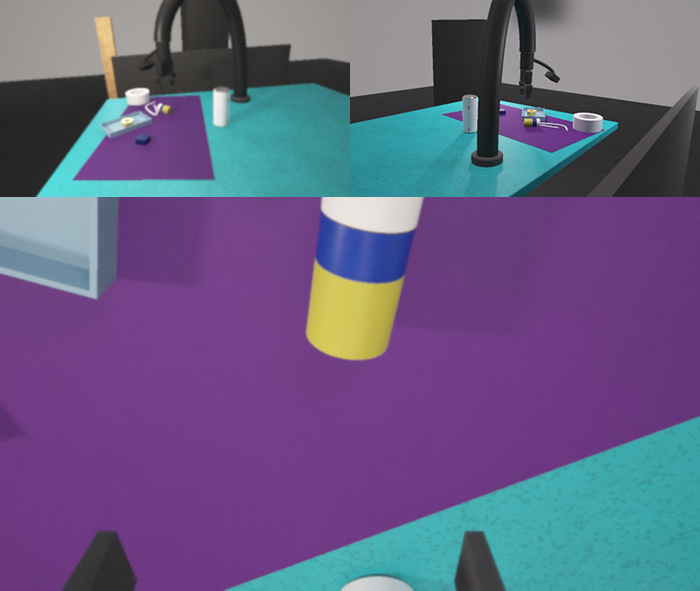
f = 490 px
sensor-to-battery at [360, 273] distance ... 6.4 inches
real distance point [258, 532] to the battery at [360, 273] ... 7.6 inches
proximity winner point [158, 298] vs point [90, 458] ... point [158, 298]
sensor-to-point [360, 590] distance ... 12.3 inches
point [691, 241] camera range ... 7.4 inches
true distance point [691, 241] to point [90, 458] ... 11.6 inches
